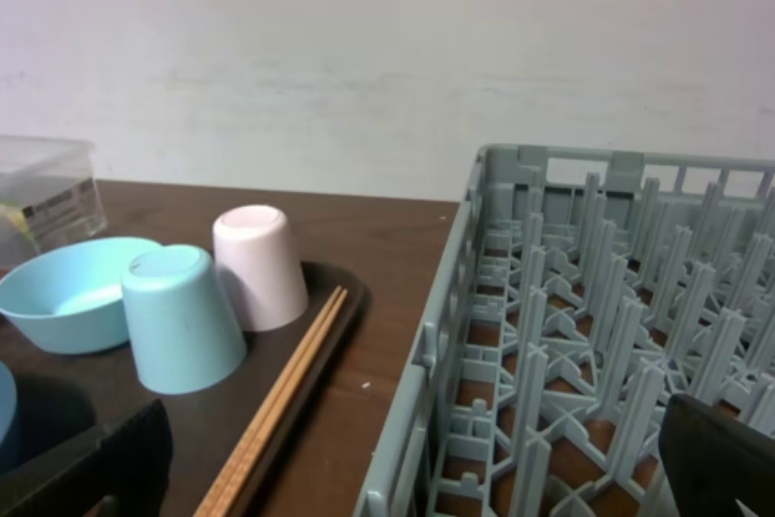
Hey, in this wrist-cam shot, is the light blue cup at (188, 341) down or up from the white cup at (256, 251)? Answer in JSON. Answer: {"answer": "down"}
Direction check: does moving the white cup at (256, 251) to the small light blue bowl at (56, 296) mean going left or right in the image? Answer in JSON. Answer: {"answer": "left"}
The small light blue bowl at (56, 296) stays put; if you carried the light blue cup at (188, 341) there, would you move it right or left across the image? Answer in JSON. Answer: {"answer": "left"}
